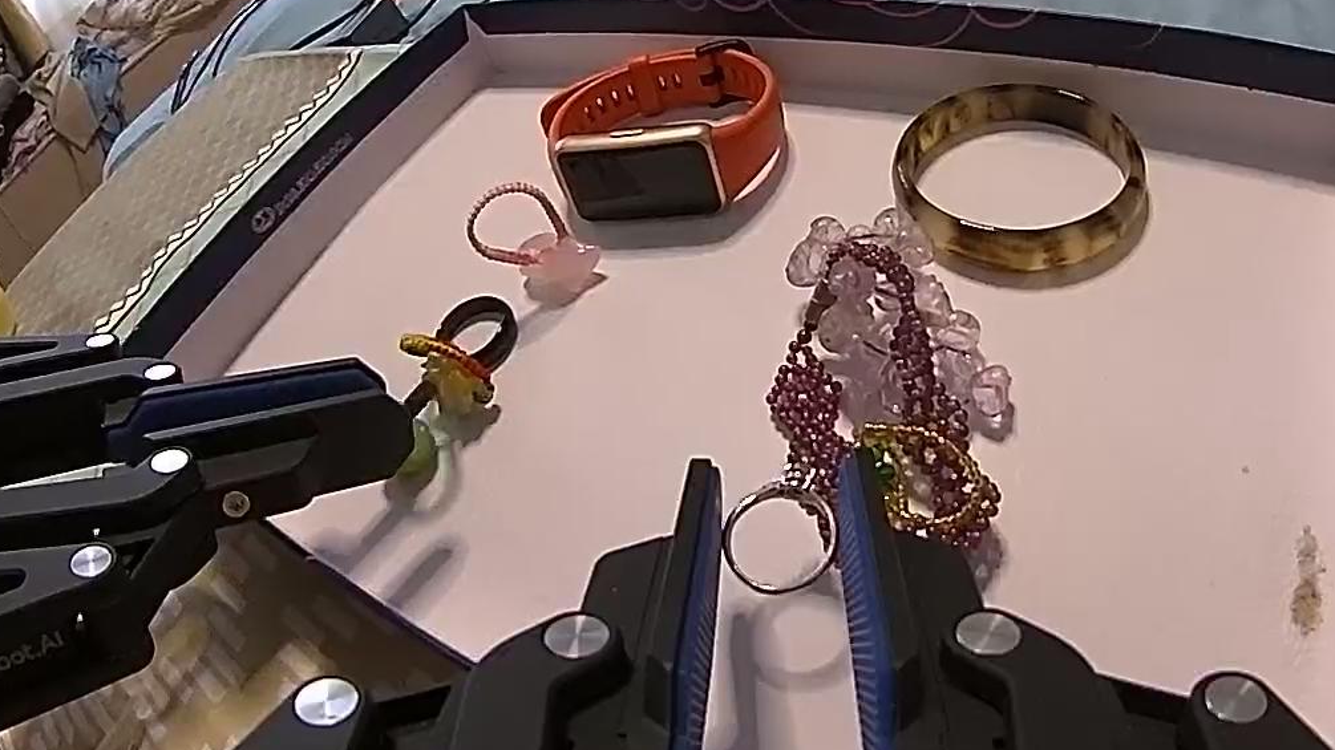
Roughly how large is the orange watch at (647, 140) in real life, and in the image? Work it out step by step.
Real span ~ 6.1 cm
Opposite edges: (551, 159), (783, 114)
Span in pixels = sqrt((783 - 551)**2 + (159 - 114)**2) = 236 px
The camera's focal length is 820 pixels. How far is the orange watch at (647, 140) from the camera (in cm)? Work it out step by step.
Distance = focal length * real span / span in pixels = 820 * 6.1 / 236 = 21.2 cm
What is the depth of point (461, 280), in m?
0.214
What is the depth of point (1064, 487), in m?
0.139
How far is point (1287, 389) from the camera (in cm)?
14.0
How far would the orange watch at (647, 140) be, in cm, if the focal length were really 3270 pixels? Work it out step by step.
Distance = focal length * real span / span in pixels = 3270 * 6.1 / 236 = 84.5 cm
